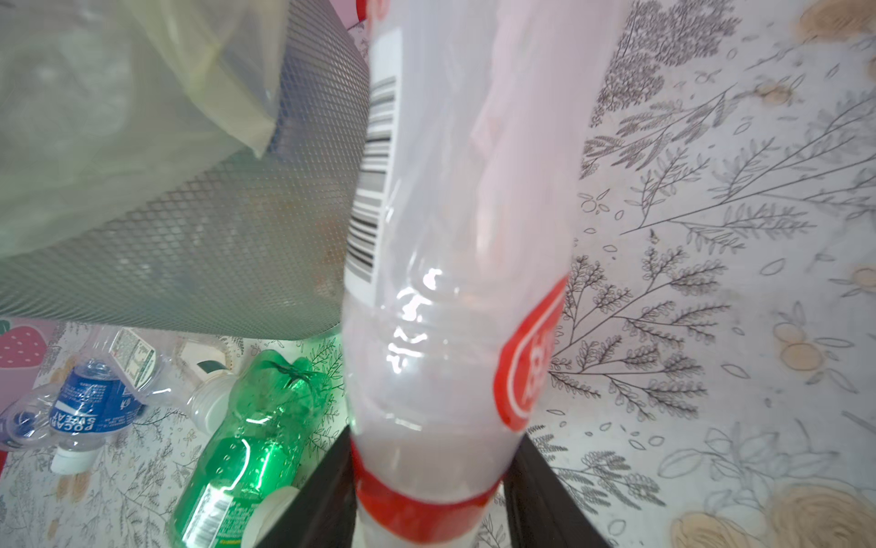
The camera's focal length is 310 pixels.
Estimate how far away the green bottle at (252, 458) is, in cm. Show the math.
Physical span ≈ 5.8 cm
Edges: (210, 438), (292, 478)
Span in the image = sqrt((292 - 210)^2 + (478 - 438)^2) = 91 px
Depth = focal length * physical span / span in the image = 310 * 5.8 / 91 = 19.8 cm
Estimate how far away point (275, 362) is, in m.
0.213
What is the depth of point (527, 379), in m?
0.066
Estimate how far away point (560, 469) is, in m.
0.161
